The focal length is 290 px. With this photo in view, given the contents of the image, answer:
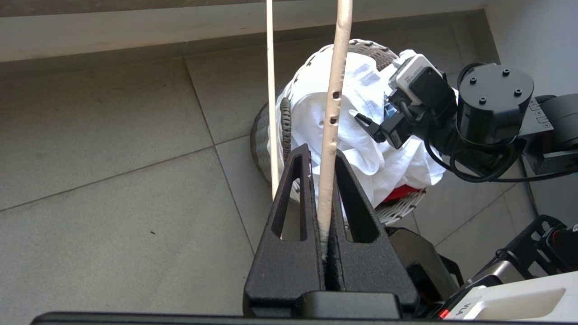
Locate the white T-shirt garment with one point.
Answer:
(361, 136)

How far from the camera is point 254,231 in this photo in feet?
2.522

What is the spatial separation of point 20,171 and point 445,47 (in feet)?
4.799

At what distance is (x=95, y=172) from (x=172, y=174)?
0.153 meters

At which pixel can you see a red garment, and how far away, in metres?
[399, 192], 0.559 metres

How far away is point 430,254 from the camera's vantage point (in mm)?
739

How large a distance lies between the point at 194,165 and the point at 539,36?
1.419 metres

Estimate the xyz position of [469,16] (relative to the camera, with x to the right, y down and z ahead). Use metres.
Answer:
(0.820, -0.676, 1.333)

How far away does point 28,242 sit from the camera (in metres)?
0.555

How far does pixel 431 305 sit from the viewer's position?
692 millimetres

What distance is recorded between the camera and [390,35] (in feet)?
3.565

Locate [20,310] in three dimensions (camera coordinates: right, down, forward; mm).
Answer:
(-496, 269, 542)

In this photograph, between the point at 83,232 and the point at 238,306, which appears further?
the point at 238,306

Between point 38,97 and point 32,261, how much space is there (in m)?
0.317

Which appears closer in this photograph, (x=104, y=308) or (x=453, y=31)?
(x=104, y=308)

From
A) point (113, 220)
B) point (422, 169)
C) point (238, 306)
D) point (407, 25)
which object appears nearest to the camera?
point (422, 169)

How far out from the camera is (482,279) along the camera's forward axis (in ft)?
1.832

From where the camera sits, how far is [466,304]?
1.653 ft

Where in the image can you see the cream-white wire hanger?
[332, 136]

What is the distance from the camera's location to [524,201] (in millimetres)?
1411
